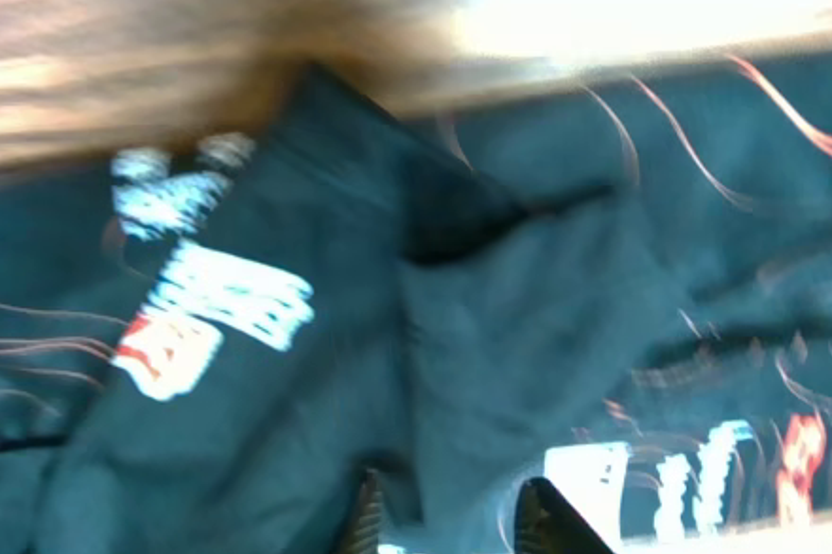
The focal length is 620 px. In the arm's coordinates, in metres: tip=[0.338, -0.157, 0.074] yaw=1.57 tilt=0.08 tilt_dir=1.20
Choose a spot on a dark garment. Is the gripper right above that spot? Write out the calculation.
Dark garment: at (452, 312)
Where the gripper would land: (429, 300)
Offset right in the image ≈ 0.005 m
Offset up in the image ≈ -0.003 m
Image right, in the arm's axes = (cos(yaw), sin(yaw)) = (cos(1.57), sin(1.57)) = (0.001, 1.000)
Image up, in the arm's axes = (-sin(yaw), cos(yaw)) = (-1.000, 0.001)
Move = offset right × image right + offset up × image up = 0.005 × (0.001, 1.000) + (-0.003) × (-1.000, 0.001) = (0.003, 0.005) m
Target = tip + move = (0.338, -0.157) + (0.003, 0.005) = (0.341, -0.152) m
Length of the move = √(0.003² + 0.005²) = 0.006 m
Lined up (within 0.02 m)? 0.006 < 0.02, so yes
